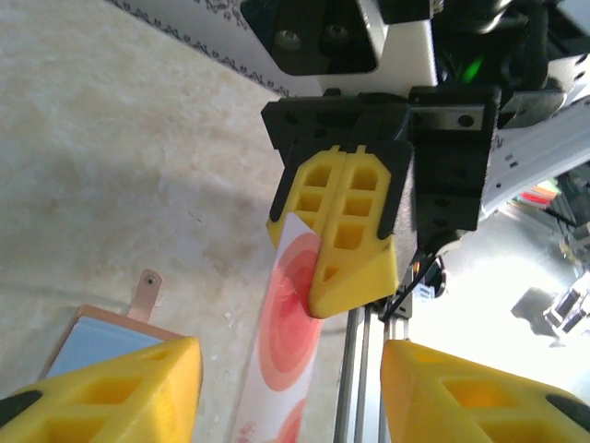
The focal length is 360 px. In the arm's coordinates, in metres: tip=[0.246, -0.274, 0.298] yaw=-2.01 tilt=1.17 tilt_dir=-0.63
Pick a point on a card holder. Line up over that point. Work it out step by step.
Card holder: pixel (97, 328)
Going straight down, the gripper lands at: (263, 377)
Offset right in the image: about -0.071 m
Offset up in the image: about 0.097 m
Image right, in the arm's axes = (cos(yaw), sin(yaw)) = (cos(-2.01), sin(-2.01)) = (-0.425, -0.905)
Image up, in the arm's axes = (-sin(yaw), cos(yaw)) = (0.905, -0.425)
Move = offset right * image right + offset up * image up = -0.071 * (-0.425, -0.905) + 0.097 * (0.905, -0.425) = (0.118, 0.023) m
Target = tip + move = (0.246, -0.274) + (0.118, 0.023) = (0.364, -0.251) m
Distance to move = sqrt(0.118^2 + 0.023^2) = 0.120 m
Lined up to begin with (within 0.02 m)? 0.120 >= 0.02, so no
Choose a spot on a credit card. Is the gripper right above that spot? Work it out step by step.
Credit card: pixel (290, 323)
Going straight down, the gripper lands at: (263, 377)
Offset right in the image: about 0.008 m
Offset up in the image: about 0.018 m
Image right, in the arm's axes = (cos(yaw), sin(yaw)) = (cos(-2.01), sin(-2.01)) = (-0.425, -0.905)
Image up, in the arm's axes = (-sin(yaw), cos(yaw)) = (0.905, -0.425)
Move = offset right * image right + offset up * image up = 0.008 * (-0.425, -0.905) + 0.018 * (0.905, -0.425) = (0.013, -0.015) m
Target = tip + move = (0.246, -0.274) + (0.013, -0.015) = (0.259, -0.289) m
Distance to move = sqrt(0.013^2 + (-0.015)^2) = 0.01985 m
Lined up (within 0.02 m)? 0.01985 < 0.02, so yes
